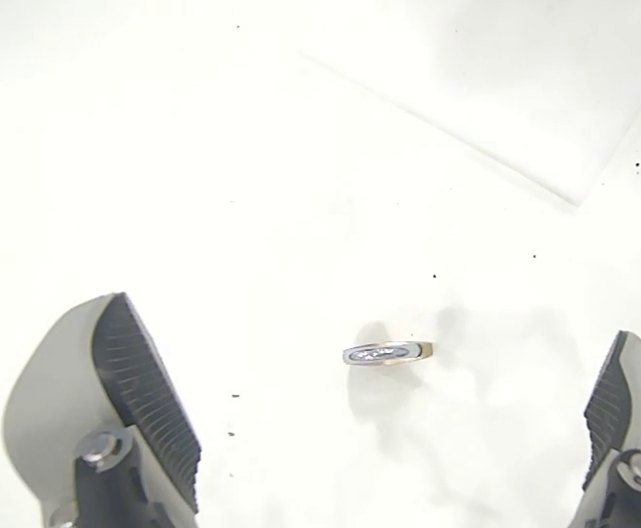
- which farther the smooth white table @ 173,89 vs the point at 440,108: The smooth white table @ 173,89.
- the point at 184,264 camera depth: 32.2cm.
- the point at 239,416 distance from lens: 29.5cm.
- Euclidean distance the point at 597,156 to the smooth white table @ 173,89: 27.8cm.
